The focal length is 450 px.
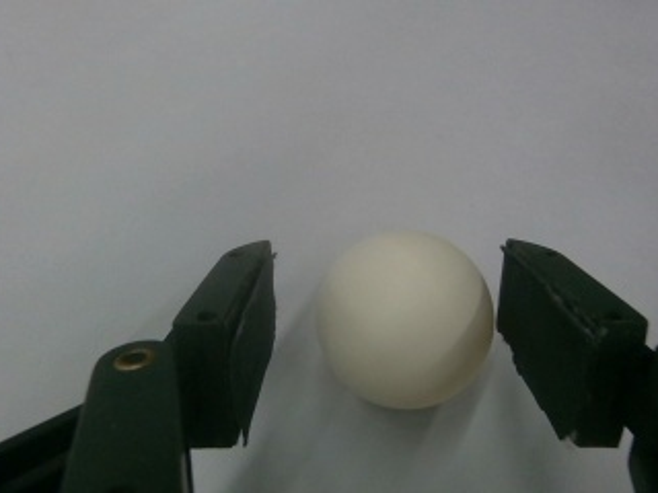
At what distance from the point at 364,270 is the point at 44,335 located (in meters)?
0.09

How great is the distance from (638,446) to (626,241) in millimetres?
101

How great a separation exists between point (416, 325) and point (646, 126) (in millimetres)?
162

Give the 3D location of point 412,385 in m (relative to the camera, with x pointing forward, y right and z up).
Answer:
(0.091, 0.017, -0.029)

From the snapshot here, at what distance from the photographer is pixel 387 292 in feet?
0.29

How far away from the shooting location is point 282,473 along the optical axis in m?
0.10

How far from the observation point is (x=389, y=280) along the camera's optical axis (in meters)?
0.09

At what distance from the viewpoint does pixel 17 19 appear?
0.21 metres

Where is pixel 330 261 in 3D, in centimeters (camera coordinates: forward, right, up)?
(13.6, 0.0, -0.5)

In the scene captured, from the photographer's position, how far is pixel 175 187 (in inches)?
6.00

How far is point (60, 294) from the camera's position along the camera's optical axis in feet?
0.42

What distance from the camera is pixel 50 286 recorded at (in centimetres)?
12.9

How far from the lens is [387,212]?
148mm

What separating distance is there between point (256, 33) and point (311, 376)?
169mm

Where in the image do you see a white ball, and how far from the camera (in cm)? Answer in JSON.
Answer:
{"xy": [406, 317], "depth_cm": 8.6}

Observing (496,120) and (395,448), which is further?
(496,120)

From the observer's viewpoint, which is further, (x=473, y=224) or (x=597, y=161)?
(x=597, y=161)

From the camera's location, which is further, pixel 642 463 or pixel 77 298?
pixel 77 298
